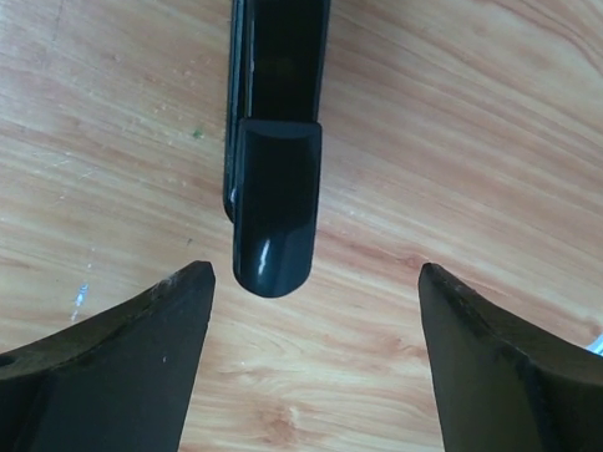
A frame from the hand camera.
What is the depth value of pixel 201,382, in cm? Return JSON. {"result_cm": 28.4}
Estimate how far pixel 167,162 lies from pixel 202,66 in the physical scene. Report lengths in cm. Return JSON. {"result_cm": 4.4}
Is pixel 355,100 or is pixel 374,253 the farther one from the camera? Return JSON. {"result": "pixel 374,253"}
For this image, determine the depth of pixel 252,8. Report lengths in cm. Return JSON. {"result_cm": 13.5}
